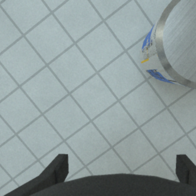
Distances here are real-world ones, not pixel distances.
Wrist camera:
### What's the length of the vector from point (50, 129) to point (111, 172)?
The real-world distance between point (50, 129) and point (111, 172) is approximately 9.9 centimetres.

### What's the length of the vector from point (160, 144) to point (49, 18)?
The real-world distance between point (160, 144) and point (49, 18) is approximately 21.1 centimetres.

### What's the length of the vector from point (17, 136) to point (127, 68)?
The real-world distance between point (17, 136) and point (127, 68) is approximately 16.9 centimetres.

